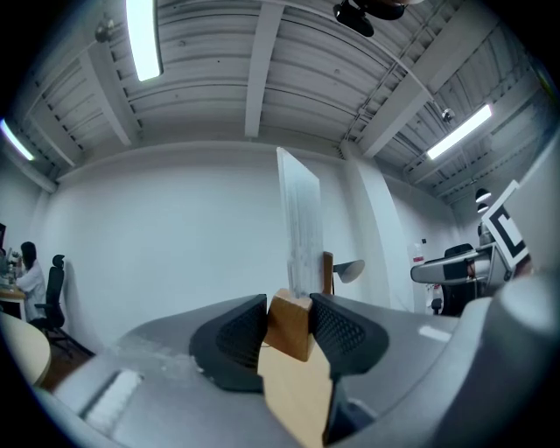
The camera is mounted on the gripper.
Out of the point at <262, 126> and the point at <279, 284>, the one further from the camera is the point at <262, 126>.
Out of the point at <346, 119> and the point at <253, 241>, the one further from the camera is the point at <346, 119>.
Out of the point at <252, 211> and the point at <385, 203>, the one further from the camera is the point at <385, 203>.
